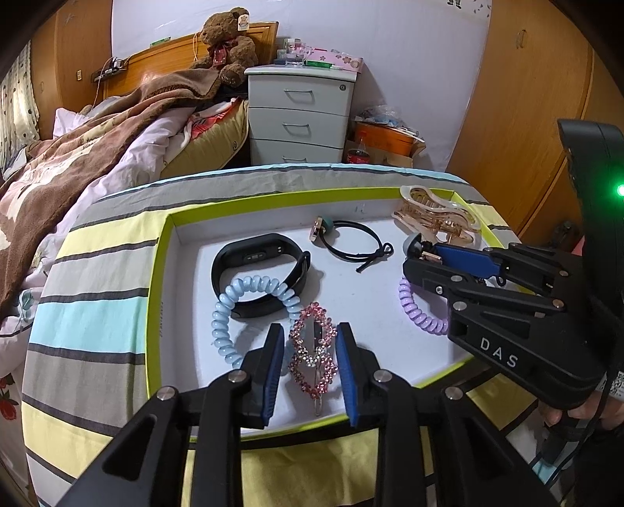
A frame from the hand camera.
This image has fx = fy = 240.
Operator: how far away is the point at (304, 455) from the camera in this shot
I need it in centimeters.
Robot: Approx. 9.8 centimetres
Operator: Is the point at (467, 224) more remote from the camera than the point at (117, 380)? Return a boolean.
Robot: True
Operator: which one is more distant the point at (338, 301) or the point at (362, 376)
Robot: The point at (338, 301)
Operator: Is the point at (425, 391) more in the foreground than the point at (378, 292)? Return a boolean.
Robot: True
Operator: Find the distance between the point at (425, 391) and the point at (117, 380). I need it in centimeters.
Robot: Approx. 17.1 centimetres
